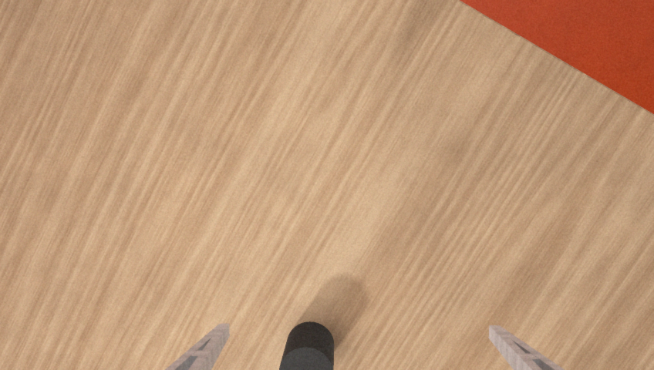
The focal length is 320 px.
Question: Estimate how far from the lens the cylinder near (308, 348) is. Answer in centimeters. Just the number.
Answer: 19.2

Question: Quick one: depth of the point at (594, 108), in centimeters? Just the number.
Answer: 20.1

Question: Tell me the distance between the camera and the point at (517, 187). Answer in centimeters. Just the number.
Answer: 20.8

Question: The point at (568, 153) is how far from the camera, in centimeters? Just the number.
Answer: 20.4

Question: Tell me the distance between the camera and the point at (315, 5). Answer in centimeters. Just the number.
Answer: 20.1

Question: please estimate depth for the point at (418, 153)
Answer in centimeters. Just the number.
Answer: 20.8

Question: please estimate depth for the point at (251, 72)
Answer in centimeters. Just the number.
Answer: 20.7

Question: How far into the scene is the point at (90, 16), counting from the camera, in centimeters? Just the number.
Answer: 20.7

